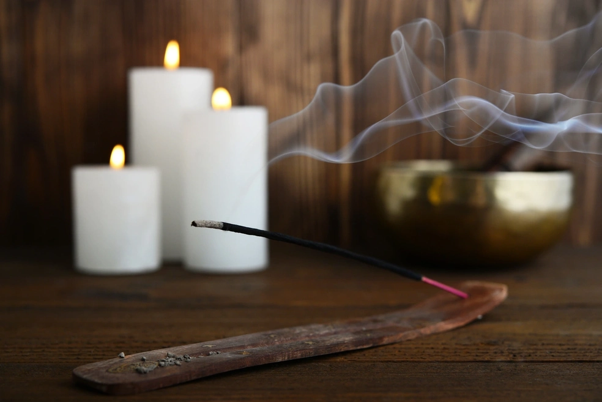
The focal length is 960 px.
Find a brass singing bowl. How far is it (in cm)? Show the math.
Location: (471, 212)
Edge pixels: (378, 206), (569, 217)
Span in the image = √((569 − 378)² + (217 − 206)²) = 191 px
True span ≈ 13.8 cm
Depth = focal length × true span / span in the image = 960 × 13.8 / 191 = 69.4 cm
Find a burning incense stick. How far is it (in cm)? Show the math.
Location: (326, 249)
Edge pixels: (196, 220), (465, 294)
Span in the image = √((465 − 196)² + (294 − 220)²) = 279 px
True span ≈ 15.0 cm
Depth = focal length × true span / span in the image = 960 × 15.0 / 279 = 51.6 cm
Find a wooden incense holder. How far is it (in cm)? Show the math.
Location: (287, 342)
Edge pixels: (79, 382), (504, 297)
Span in the image = √((504 − 79)² + (382 − 297)²) = 433 px
True span ≈ 22.5 cm
Depth = focal length × true span / span in the image = 960 × 22.5 / 433 = 49.9 cm
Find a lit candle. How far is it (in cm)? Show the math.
Location: (165, 130)
Edge pixels: (165, 257), (172, 40)
Span in the image = √((172 − 165)² + (257 − 40)²) = 217 px
True span ≈ 17.0 cm
Depth = focal length × true span / span in the image = 960 × 17.0 / 217 = 75.2 cm
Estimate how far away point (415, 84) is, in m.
0.83
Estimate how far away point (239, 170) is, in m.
0.71
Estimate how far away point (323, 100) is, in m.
0.83
